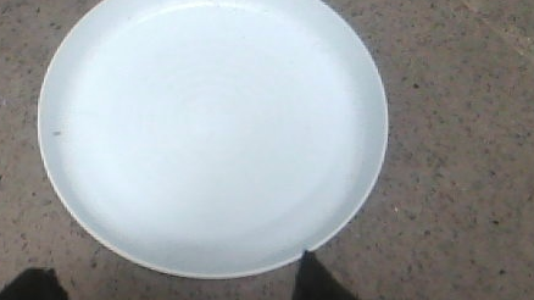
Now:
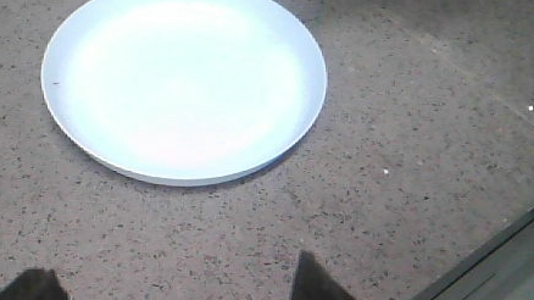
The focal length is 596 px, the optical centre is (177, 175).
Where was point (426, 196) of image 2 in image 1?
[502, 270]
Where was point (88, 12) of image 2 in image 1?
[88, 27]
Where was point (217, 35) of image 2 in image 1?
[248, 44]
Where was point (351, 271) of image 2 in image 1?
out of view
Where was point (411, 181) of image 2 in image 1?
[486, 249]
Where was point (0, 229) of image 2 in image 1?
out of view
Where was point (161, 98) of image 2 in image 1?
[184, 144]
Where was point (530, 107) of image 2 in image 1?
out of view
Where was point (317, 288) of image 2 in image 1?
on the gripper
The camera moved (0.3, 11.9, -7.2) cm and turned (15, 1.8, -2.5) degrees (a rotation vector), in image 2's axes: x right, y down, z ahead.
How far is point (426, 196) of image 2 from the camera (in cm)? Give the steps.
In image 1: (502, 270)
Lens distortion: small
With the camera's turn undone = (502, 270) rotated by (-15, -1.8, 2.5) degrees = (496, 453)
Shift in y = 453 - 196 = 257 px
Pixels from centre = 453 - 175 = 278 px
Depth = (focal length * move down - pixels from centre * move ahead) / shift = (596 * 11.9 - 278 * (-7.2)) / 257 = (7092.4 - (-2001.6)) / 257 = 9094 / 257 = 35.4 cm
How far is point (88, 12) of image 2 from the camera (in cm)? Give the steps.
In image 1: (88, 27)
Lens distortion: small
With the camera's turn undone = (88, 27) rotated by (-15, -1.8, 2.5) degrees = (75, 182)
Shift in y = 182 - 12 = 170 px
Pixels from centre = 182 - 175 = 7 px
Depth = (focal length * move down - pixels from centre * move ahead) / shift = (596 * 11.9 - 7 * (-7.2)) / 170 = (7092.4 - (-50.4)) / 170 = 7142.8 / 170 = 42.0 cm
